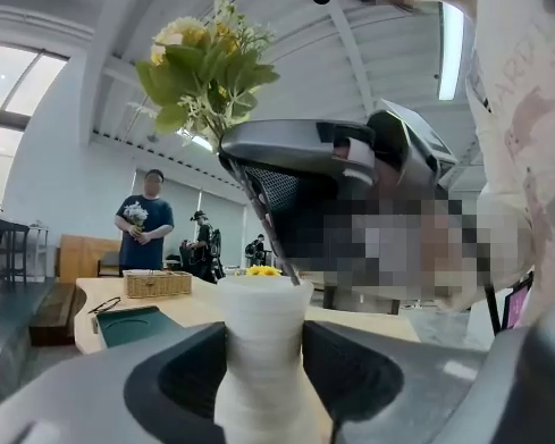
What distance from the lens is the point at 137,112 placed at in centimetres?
191.7

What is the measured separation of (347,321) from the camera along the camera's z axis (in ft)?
1.696

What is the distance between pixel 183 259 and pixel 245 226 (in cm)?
212.4

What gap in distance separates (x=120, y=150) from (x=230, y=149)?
13.513 feet

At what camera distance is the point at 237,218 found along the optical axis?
203.67 inches

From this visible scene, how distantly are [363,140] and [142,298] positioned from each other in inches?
32.18

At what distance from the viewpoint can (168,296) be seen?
606 mm

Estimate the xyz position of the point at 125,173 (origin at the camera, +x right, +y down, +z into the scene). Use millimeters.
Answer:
(-3003, -1055, 2647)

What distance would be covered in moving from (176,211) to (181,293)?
3.581m

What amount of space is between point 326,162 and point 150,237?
168.3cm

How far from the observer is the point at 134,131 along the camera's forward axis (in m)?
2.292

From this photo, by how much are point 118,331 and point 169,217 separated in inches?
63.66

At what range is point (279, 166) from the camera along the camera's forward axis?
0.113 meters

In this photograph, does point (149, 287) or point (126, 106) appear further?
point (126, 106)

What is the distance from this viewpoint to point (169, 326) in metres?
0.245

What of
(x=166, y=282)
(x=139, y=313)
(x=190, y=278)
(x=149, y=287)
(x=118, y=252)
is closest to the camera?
(x=139, y=313)

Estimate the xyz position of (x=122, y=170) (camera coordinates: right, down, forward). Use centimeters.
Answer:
(-304.1, -109.5, 258.5)

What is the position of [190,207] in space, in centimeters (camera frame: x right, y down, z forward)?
(-216.9, -39.8, 395.5)

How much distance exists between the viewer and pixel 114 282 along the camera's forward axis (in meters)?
0.663

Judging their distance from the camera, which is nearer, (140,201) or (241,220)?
(140,201)

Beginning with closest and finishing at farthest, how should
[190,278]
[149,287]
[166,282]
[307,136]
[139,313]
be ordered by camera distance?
[307,136]
[139,313]
[149,287]
[166,282]
[190,278]

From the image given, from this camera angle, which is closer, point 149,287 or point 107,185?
point 149,287

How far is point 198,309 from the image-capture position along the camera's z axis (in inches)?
20.93
